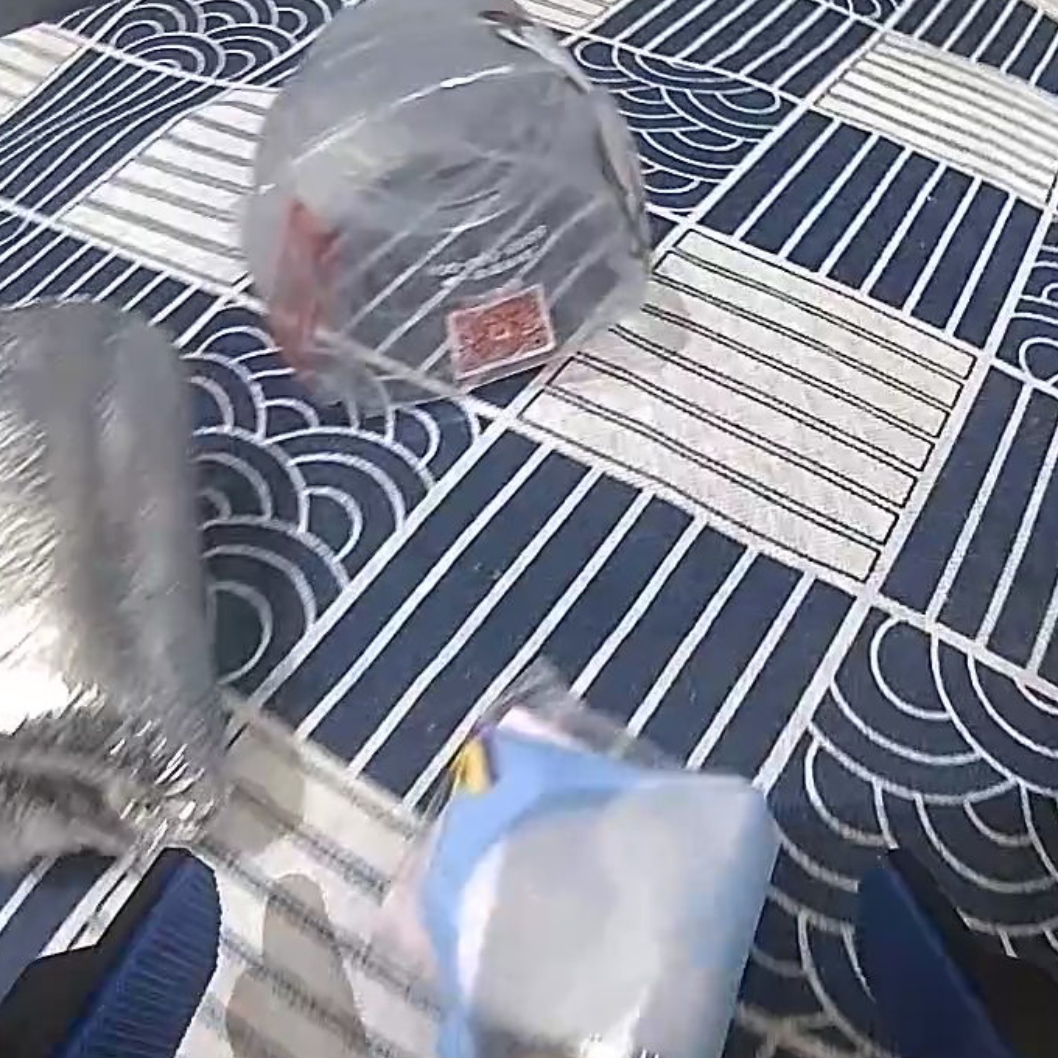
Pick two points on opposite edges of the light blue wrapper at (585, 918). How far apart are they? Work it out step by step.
True size ≈ 4.4 cm
Endpoints: (423, 842), (737, 990)
Size in pixels = √((737 - 423)² + (990 - 842)²) = 347 px
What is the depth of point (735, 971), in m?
0.11
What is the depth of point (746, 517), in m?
0.17
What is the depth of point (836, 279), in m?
0.20
